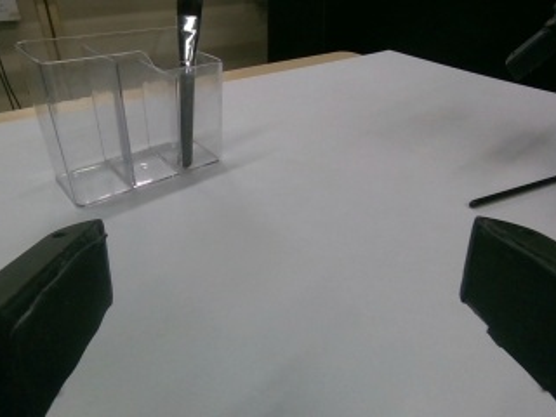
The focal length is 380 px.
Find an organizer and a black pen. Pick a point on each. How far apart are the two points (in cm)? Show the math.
Organizer: pixel (101, 77), depth ~ 23.1 cm
Black pen: pixel (539, 185), depth ~ 31.8 cm
Gap in the image plane ~ 34.3 cm
Depth gap = 31.8 - 23.1 = 8.7 cm
Straight-line distance = sqrt(gap in the image plane**2 + depth gap**2) = sqrt(34.3**2 + 8.7**2) = 35.4 cm
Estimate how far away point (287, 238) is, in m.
0.25
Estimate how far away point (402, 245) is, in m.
0.25
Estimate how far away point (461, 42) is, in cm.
104.5
